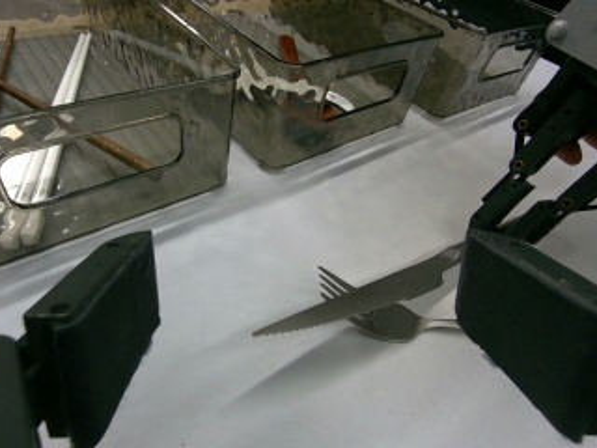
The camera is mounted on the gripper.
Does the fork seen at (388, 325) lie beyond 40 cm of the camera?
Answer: No.
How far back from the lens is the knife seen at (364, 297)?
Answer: 21.4 cm.
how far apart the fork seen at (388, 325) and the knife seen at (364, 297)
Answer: 1.8 cm.
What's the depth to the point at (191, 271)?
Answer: 20.6 cm.
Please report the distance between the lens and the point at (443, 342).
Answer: 20.7 cm.
